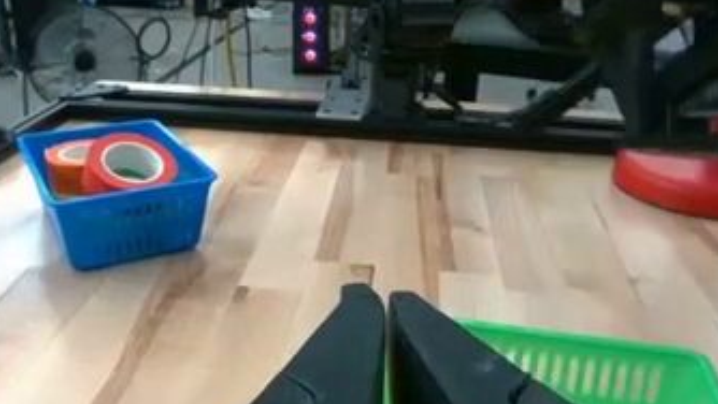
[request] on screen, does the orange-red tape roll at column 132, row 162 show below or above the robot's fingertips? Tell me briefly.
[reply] In the photo, the orange-red tape roll at column 132, row 162 is above the robot's fingertips.
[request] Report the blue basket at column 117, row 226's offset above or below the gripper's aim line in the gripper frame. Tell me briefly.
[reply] Move 11.2 cm down.
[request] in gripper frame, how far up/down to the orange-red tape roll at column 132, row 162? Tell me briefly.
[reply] It's 8.5 cm down.
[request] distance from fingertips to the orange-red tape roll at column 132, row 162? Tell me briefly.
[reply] About 39.8 cm straight-line.
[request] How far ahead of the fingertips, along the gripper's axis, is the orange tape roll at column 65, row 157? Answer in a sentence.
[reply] The orange tape roll at column 65, row 157 is 36.5 cm ahead.
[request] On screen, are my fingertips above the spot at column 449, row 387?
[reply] Yes.
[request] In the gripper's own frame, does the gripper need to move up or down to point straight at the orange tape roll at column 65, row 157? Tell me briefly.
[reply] Go down.
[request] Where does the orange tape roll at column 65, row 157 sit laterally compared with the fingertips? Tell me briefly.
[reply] Roughly 18.9 cm to the left.
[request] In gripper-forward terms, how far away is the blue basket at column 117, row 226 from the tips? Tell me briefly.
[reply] 30.9 cm forward.
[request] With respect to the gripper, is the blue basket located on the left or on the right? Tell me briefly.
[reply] It's left for the blue basket.
